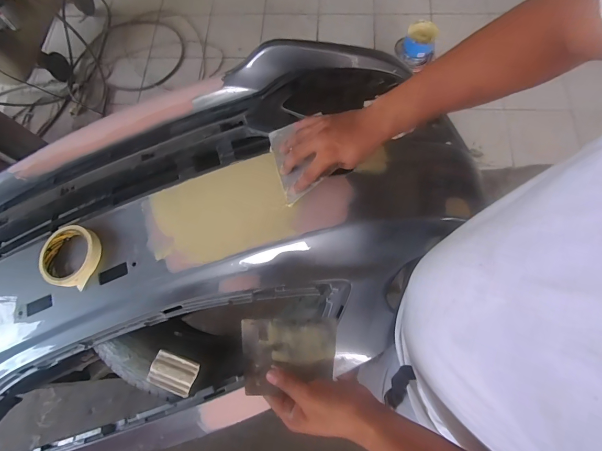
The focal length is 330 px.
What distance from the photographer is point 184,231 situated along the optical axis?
1.729 feet

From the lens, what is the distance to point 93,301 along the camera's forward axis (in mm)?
522

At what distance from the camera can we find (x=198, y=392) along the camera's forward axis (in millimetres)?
502

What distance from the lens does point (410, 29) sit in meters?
1.465

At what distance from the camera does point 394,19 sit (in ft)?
6.336

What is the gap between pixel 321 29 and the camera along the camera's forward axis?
6.630 ft

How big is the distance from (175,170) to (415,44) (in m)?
1.317

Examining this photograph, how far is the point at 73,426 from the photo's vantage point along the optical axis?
4.561 feet

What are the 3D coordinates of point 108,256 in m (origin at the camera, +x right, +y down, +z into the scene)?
(-0.313, 0.050, 0.538)

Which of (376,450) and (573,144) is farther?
(573,144)

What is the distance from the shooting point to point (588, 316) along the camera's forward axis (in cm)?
19.9

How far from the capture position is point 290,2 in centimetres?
200.1

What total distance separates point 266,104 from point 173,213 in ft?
0.830

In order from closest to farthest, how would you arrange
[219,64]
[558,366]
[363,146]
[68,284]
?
[558,366]
[363,146]
[68,284]
[219,64]

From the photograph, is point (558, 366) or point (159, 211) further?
point (159, 211)

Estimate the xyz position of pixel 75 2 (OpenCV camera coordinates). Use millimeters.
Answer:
(-1341, -1328, 1976)

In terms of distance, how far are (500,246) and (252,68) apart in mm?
516

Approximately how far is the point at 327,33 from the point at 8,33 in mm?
1598

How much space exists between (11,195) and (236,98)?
0.498 m

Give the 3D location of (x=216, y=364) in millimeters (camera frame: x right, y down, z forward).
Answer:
(-132, 220, 523)

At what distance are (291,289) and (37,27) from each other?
1907 millimetres

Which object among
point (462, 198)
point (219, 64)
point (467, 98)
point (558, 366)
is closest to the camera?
point (558, 366)

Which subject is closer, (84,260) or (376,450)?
(376,450)
